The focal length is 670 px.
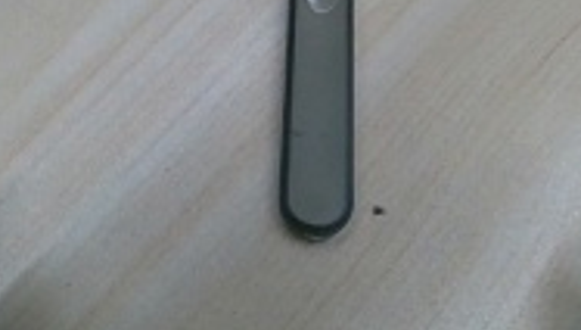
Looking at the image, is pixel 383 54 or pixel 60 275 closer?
pixel 60 275

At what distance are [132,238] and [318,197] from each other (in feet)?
0.098

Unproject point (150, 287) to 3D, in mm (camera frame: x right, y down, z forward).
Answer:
(-21, 19, 101)

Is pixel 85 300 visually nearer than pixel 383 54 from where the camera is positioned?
Yes

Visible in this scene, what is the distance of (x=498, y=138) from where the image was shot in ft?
0.380

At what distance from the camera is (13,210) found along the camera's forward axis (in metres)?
0.105

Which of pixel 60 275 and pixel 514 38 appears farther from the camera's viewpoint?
pixel 514 38

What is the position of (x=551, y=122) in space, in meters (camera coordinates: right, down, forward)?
(0.044, -0.007, 0.118)

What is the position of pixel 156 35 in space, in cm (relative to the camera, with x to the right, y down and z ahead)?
(-2.4, -2.3, 12.0)

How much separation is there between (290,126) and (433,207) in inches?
1.04

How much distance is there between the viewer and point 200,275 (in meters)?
0.103

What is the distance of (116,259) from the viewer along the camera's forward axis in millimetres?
103

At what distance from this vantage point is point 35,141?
0.110 m

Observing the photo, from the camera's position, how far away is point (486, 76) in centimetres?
12.1

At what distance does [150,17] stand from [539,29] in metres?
0.071

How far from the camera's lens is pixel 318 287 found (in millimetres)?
103

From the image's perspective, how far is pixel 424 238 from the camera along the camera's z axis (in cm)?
10.7

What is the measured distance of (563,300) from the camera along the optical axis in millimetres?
105

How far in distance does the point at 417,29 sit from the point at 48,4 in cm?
6.8

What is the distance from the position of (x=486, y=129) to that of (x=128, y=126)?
0.060m
